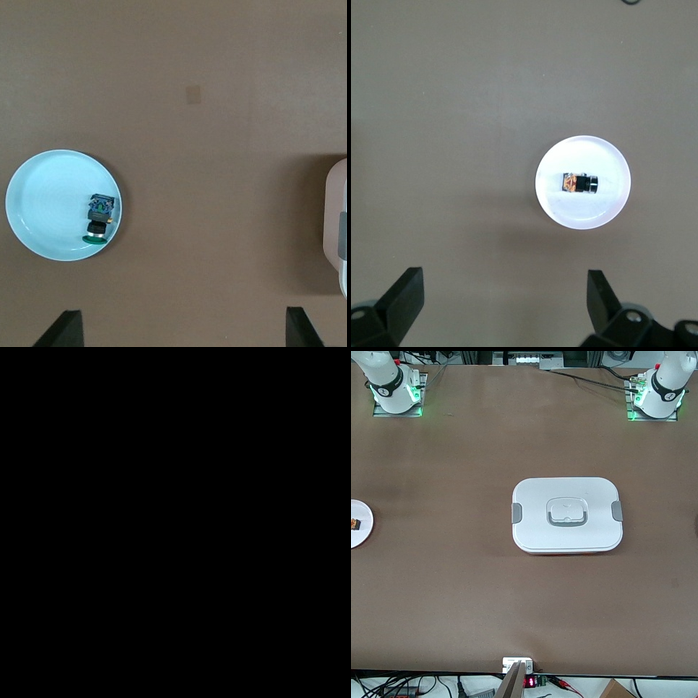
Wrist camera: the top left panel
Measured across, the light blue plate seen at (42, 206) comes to 19 centimetres.
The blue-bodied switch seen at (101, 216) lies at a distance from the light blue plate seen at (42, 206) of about 11 centimetres.
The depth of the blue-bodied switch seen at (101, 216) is 55 centimetres.
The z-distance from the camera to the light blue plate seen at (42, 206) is 57 centimetres.
